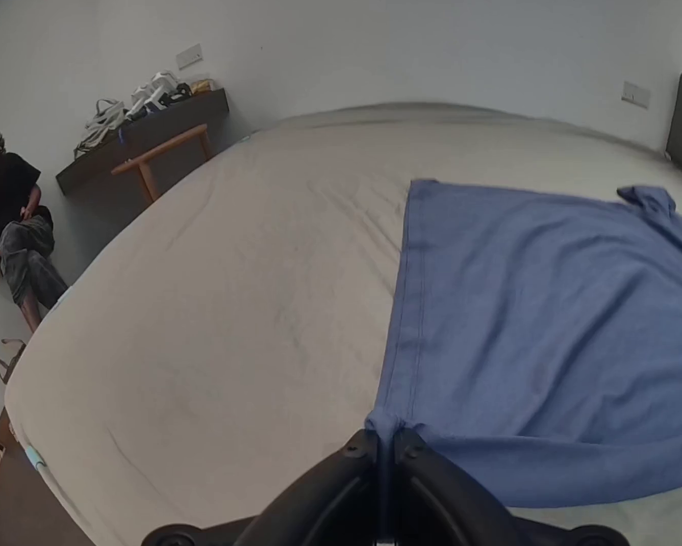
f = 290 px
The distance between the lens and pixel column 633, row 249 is 0.279 meters.
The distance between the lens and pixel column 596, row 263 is 0.273 meters.
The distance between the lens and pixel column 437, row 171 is 0.522 meters.
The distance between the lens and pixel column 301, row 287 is 0.325 meters.
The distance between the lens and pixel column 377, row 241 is 0.365 meters.
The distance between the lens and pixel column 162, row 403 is 0.239 meters.
